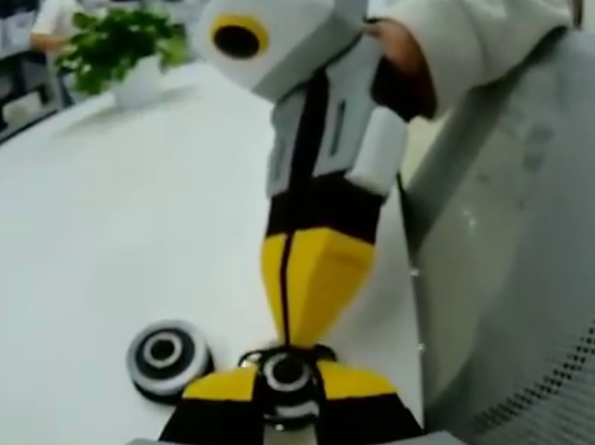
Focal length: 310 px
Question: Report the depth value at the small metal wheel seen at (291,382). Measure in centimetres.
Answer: About 11.8 cm.

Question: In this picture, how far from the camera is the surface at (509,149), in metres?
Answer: About 0.183 m.

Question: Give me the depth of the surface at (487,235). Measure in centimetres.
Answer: About 18.4 cm.

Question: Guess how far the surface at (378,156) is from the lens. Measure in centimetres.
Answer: About 10.9 cm.

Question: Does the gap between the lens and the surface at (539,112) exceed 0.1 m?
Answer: Yep.

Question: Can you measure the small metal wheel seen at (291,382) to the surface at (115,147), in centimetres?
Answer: About 48.0 cm.

